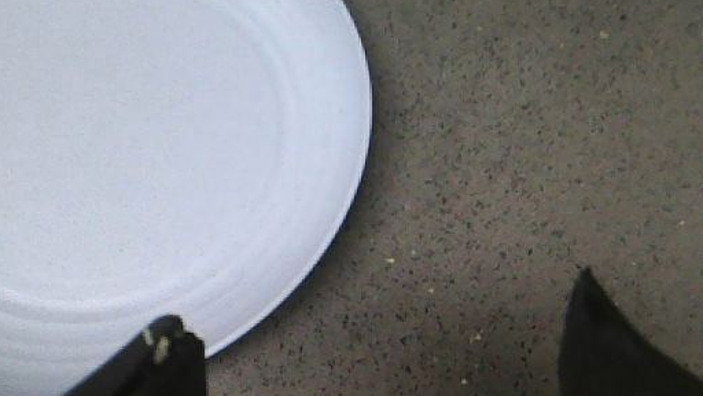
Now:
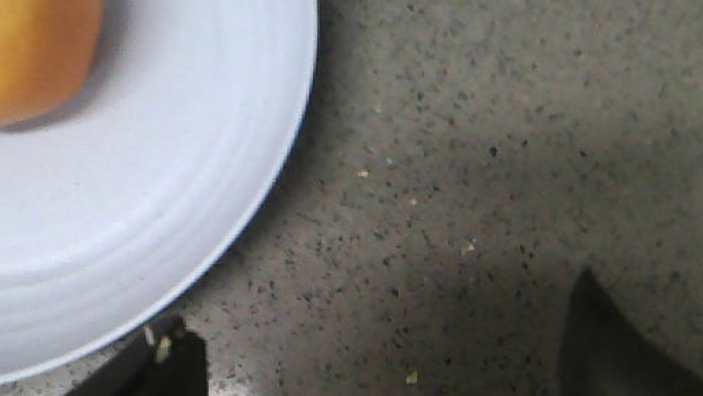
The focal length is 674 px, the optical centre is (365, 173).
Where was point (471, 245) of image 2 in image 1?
[478, 335]
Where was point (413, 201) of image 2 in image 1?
[431, 290]
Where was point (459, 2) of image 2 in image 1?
[482, 127]
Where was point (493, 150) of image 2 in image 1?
[503, 254]
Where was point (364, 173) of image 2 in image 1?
[391, 260]
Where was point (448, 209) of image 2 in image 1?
[460, 300]
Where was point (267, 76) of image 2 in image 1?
[318, 168]
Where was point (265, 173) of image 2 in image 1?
[314, 248]
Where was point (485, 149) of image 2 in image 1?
[496, 252]
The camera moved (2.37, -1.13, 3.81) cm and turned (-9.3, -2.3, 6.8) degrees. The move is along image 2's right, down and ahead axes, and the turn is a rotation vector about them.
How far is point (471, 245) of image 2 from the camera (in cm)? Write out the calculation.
Same point in image 1: (478, 335)
Lens distortion: small
With the camera's turn undone = (478, 335) rotated by (9.3, 2.3, -6.8) degrees = (515, 208)
Disparity in x = 515 - 471 = 44 px
Pixels from centre = 515 - 365 = 150 px
Depth = (focal length * move right - pixels from centre * move ahead) / disparity = (674 * 2.37 - 150 * 3.81) / 44 = (1597.38 - 571.5) / 44 = 1025.88 / 44 = 23.3 cm
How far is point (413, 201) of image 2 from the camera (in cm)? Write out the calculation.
Same point in image 1: (431, 290)
Lens distortion: small
With the camera's turn undone = (431, 290) rotated by (9.3, 2.3, -6.8) degrees = (464, 170)
Disparity in x = 464 - 413 = 51 px
Pixels from centre = 464 - 365 = 99 px
Depth = (focal length * move right - pixels from centre * move ahead) / disparity = (674 * 2.37 - 99 * 3.81) / 51 = (1597.38 - 377.19) / 51 = 1220.19 / 51 = 23.9 cm
